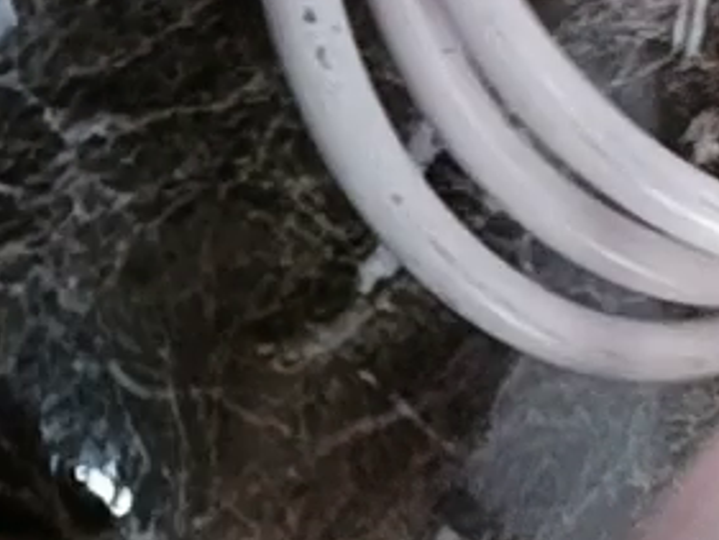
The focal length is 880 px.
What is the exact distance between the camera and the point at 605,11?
0.402ft

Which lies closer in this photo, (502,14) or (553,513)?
(502,14)

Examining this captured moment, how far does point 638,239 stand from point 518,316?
1.6cm

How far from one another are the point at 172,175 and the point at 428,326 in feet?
0.15

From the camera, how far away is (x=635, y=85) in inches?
5.22

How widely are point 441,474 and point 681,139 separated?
0.232 ft

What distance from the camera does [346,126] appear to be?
0.08 meters

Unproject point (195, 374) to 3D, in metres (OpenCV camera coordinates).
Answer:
(-0.018, 0.012, 0.095)

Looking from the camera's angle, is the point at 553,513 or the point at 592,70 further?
the point at 553,513

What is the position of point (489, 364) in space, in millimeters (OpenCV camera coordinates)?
(19, 14, 129)

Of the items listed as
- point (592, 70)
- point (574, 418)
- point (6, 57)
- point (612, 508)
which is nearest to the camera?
point (6, 57)

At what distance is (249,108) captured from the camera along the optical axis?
0.293 feet

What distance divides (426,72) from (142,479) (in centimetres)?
5.4

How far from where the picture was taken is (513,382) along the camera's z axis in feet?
0.44

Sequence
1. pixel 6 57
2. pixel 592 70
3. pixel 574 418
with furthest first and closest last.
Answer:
pixel 574 418, pixel 592 70, pixel 6 57

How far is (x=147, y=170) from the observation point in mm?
84

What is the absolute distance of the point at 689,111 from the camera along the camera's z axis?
0.14 meters

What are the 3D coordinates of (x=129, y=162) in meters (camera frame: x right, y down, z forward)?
(-0.022, -0.010, 0.082)

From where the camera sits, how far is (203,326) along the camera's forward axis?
94 mm

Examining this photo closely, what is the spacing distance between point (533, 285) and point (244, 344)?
3.3cm

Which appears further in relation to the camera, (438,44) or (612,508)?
(612,508)

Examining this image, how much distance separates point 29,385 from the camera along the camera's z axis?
0.270 ft

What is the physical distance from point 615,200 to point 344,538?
6.2 cm
